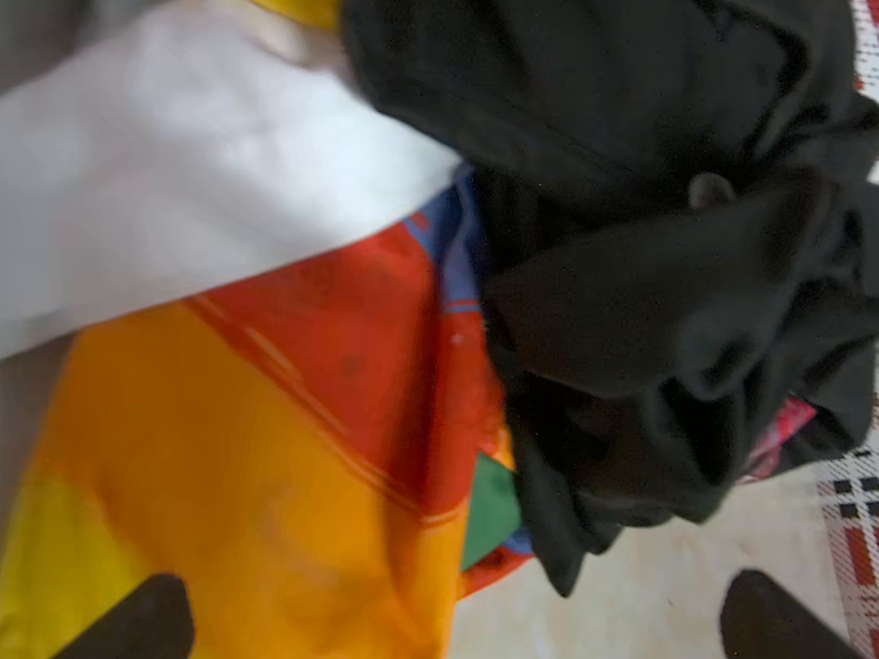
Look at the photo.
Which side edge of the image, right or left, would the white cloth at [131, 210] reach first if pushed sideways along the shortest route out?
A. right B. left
B. left
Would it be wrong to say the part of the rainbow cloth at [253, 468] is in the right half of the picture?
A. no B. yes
B. yes
